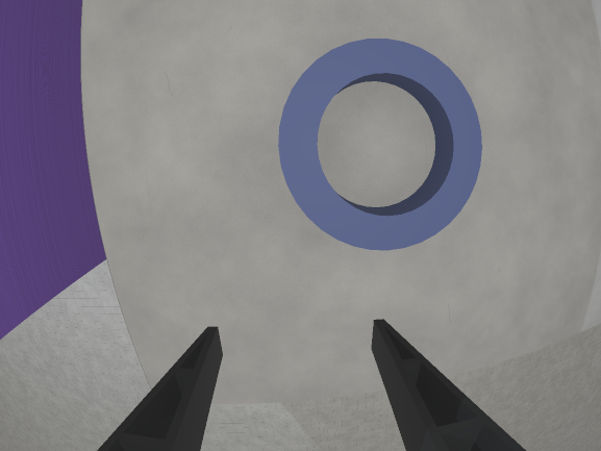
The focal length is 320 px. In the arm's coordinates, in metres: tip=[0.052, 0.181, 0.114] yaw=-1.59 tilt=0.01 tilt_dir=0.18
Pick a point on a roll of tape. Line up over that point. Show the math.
Roll of tape: pixel (444, 118)
Spot straight below the gripper: (293, 266)
Offset right in the picture ≈ 0.087 m
Offset up in the picture ≈ 0.089 m
Picture right, in the arm's axes = (cos(yaw), sin(yaw)) = (cos(-1.59), sin(-1.59)) = (-0.019, -1.000)
Picture up, in the arm's axes = (-sin(yaw), cos(yaw)) = (1.000, -0.019)
Move = offset right × picture right + offset up × picture up = 0.087 × (-0.019, -1.000) + 0.089 × (1.000, -0.019) = (0.087, -0.089) m
Target = tip + move = (0.052, 0.181) + (0.087, -0.089) = (0.139, 0.092) m
Length of the move = √(0.087² + (-0.089)²) = 0.124 m
Lined up before moving (within 0.02 m)? 0.124 ≥ 0.02, so no
